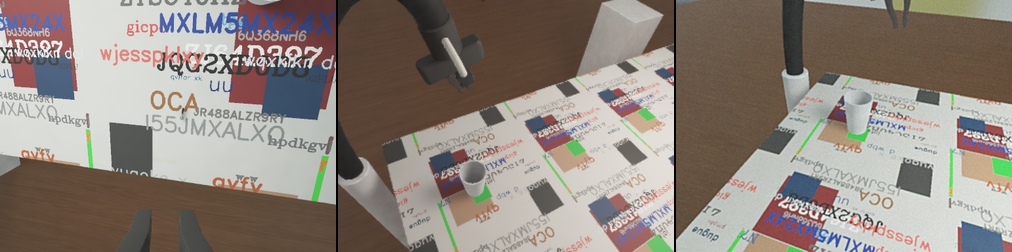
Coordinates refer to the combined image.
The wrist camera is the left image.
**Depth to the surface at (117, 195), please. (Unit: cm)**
142.7 centimeters

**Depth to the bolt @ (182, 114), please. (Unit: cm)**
34.4 centimeters

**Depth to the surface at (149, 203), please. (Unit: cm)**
138.7 centimeters

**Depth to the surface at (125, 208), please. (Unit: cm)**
144.0 centimeters

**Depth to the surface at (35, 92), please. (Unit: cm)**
39.7 centimeters

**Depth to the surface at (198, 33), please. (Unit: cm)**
31.0 centimeters

